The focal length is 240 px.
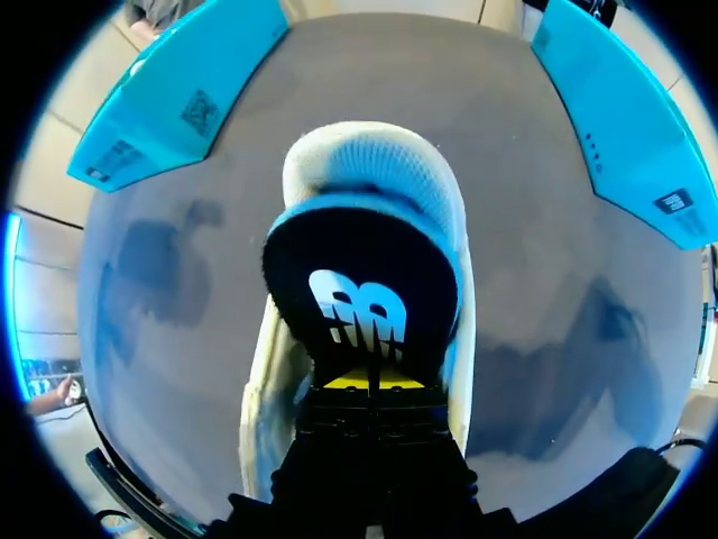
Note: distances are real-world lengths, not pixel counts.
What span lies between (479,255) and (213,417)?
0.273 meters

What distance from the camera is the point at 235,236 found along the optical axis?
17.0cm

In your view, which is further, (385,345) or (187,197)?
(187,197)

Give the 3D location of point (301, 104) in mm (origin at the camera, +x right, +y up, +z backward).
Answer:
(-72, 168, -180)

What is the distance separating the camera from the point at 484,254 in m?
0.155

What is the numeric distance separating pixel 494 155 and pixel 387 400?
194 mm

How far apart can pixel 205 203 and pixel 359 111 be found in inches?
6.59

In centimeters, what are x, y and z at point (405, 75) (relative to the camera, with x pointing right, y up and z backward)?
(3.2, 20.5, -17.6)

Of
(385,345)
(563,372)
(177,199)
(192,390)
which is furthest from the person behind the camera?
(177,199)

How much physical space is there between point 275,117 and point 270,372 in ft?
0.749

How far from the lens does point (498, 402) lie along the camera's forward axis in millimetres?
143

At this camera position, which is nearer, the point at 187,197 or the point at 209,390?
the point at 209,390

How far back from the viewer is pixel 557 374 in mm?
141

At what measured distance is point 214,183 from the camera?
0.178 meters

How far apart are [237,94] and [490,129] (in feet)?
0.945

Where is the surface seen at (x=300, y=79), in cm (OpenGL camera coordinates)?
(-8.3, 22.0, -18.6)

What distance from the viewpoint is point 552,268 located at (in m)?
0.150

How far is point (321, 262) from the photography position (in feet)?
0.202

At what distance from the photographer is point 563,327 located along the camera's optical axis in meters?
0.144

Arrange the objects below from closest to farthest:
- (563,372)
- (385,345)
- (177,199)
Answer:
(385,345) < (563,372) < (177,199)

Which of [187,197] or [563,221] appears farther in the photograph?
[187,197]

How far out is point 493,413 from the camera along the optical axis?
0.143m
